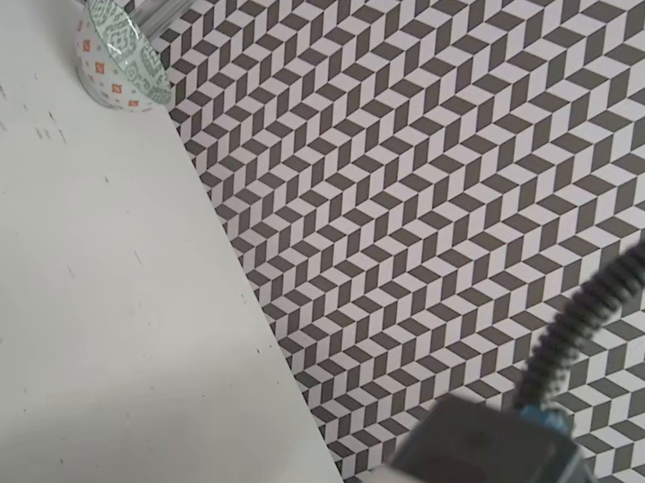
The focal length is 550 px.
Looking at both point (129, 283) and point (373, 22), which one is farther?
point (373, 22)

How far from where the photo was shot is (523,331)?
0.703 m

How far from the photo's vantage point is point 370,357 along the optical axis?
72.8 centimetres

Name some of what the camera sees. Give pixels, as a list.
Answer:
- patterned bowl (122,55)

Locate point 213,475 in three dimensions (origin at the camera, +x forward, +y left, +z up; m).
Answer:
(0.445, 0.092, -0.186)

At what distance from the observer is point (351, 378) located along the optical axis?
2.406 ft

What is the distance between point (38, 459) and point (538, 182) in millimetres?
597

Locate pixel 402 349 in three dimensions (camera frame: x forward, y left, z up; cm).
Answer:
(72.4, -9.3, -12.8)

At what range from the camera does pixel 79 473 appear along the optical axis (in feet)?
1.018

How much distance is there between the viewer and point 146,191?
0.570 m

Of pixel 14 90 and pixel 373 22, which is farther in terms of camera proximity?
pixel 373 22

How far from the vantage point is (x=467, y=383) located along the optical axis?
71.5 centimetres

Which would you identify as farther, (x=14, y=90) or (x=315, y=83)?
(x=315, y=83)

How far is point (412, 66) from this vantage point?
2.334 ft

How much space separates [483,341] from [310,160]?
29.3 cm

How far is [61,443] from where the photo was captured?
307mm

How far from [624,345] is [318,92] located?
439mm

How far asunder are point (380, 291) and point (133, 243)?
341 mm
